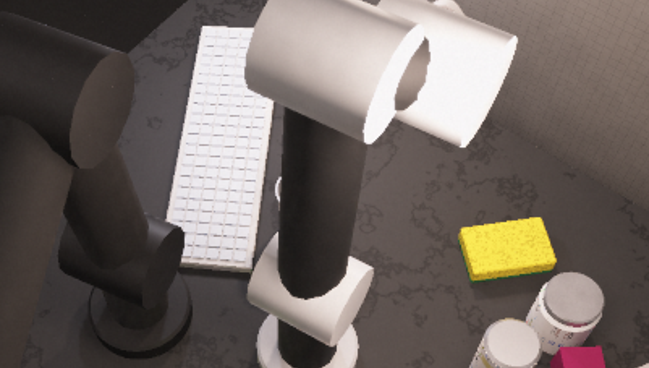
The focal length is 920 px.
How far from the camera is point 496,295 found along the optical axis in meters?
1.25

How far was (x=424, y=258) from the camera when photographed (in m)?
1.28

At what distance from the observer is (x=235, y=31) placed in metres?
1.48

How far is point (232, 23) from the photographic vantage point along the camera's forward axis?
59.49 inches

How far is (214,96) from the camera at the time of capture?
4.613 feet

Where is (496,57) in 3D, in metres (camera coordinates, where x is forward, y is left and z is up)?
(0.744, -0.130, 0.096)

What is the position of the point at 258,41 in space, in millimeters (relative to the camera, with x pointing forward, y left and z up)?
(713, 52, 109)

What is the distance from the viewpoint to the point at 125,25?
103.57 inches

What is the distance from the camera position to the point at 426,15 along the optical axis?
767 mm

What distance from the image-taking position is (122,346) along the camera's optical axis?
115.5 centimetres

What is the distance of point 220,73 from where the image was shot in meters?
1.43
